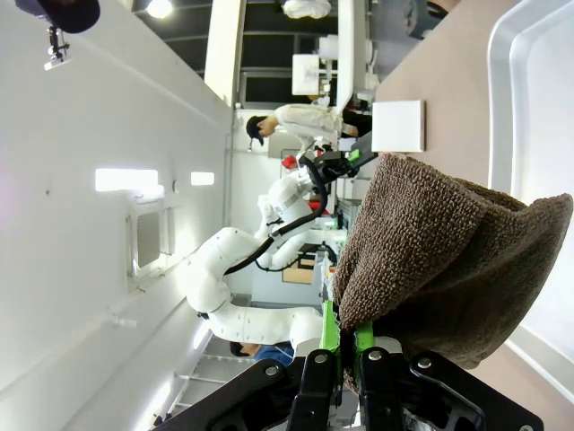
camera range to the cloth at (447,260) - 9.9 cm
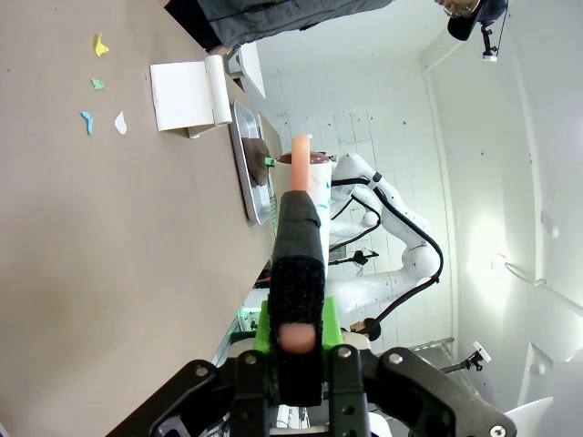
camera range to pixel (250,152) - 98.5 cm
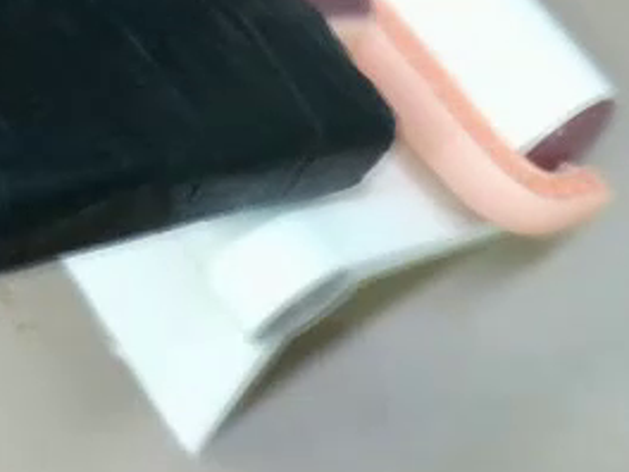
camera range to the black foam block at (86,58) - 11.9 cm
